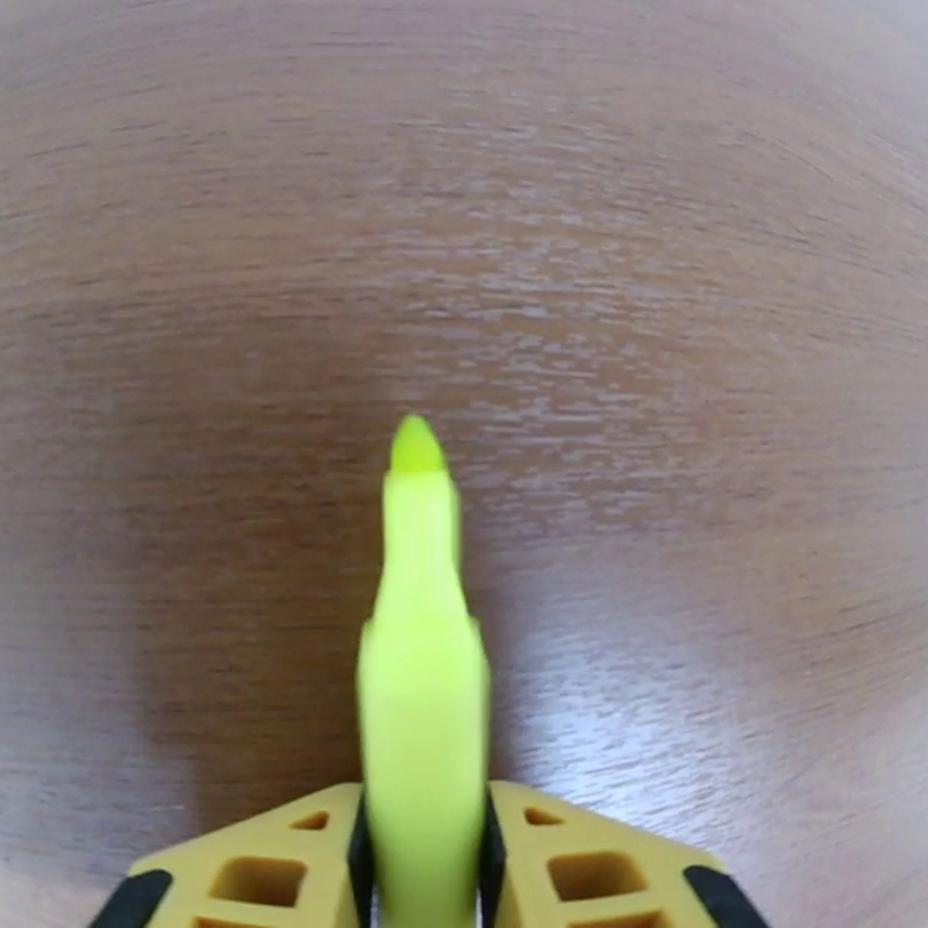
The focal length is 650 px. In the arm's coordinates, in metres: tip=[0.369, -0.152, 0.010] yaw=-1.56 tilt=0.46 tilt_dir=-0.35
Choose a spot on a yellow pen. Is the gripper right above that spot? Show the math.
Yellow pen: at (422, 687)
Where the gripper would land: (449, 800)
Offset right in the picture ≈ -0.007 m
Offset up in the picture ≈ 0.026 m
Picture right, in the arm's axes = (cos(yaw), sin(yaw)) = (cos(-1.56), sin(-1.56)) = (0.011, -1.000)
Picture up, in the arm's axes = (-sin(yaw), cos(yaw)) = (1.000, 0.011)
Move = offset right × picture right + offset up × picture up = -0.007 × (0.011, -1.000) + 0.026 × (1.000, 0.011) = (0.026, 0.007) m
Goal = tip + move = (0.369, -0.152) + (0.026, 0.007) = (0.395, -0.145) m
Length of the move = √(0.026² + 0.007²) = 0.027 m
Lined up (within 0.02 m)? 0.027 ≥ 0.02, so no
